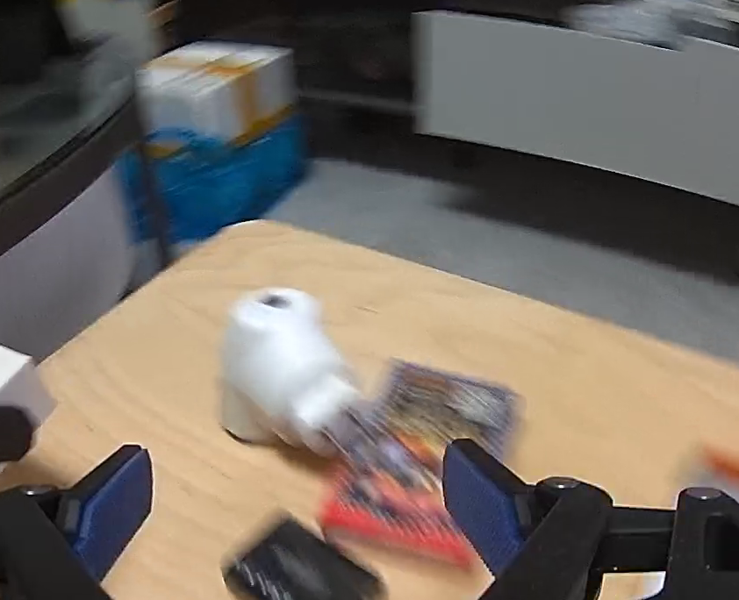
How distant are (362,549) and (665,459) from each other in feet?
0.47

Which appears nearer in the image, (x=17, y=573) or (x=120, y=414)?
(x=17, y=573)

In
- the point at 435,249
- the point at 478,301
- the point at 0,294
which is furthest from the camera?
the point at 435,249

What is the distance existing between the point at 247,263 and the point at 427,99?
0.72 metres

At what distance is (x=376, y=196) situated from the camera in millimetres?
1272

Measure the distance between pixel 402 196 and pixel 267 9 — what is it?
18.31 inches

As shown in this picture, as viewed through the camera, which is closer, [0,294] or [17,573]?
[17,573]

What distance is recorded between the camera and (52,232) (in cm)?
48.9

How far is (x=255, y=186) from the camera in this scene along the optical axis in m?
1.18

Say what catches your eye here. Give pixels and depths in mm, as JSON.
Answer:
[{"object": "black charger", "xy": [302, 575], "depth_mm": 207}]

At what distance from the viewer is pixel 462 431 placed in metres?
0.26

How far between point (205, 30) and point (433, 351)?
1.20 meters

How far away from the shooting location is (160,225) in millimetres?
630

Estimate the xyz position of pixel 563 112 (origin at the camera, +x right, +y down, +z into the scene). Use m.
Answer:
(0.302, -0.284, 0.945)

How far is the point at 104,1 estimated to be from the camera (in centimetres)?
119.5

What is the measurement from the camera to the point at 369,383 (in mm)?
314

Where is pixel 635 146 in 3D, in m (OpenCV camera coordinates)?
(0.411, -0.230, 0.923)

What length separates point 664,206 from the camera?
1.25m
